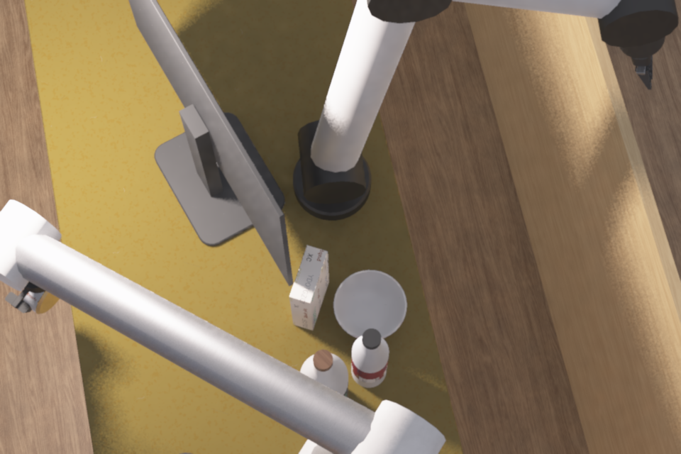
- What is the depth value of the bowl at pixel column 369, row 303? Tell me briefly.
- It's roughly 7.3 ft from the lens.
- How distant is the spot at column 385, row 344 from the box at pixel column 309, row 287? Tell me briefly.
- Close to 0.5 ft.
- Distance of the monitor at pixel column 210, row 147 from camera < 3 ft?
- no
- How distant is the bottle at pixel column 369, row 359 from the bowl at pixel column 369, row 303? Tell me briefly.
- Around 0.7 ft.
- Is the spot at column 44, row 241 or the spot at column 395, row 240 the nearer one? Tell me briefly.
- The spot at column 44, row 241, it seems.
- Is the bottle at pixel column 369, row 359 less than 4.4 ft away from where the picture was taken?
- no
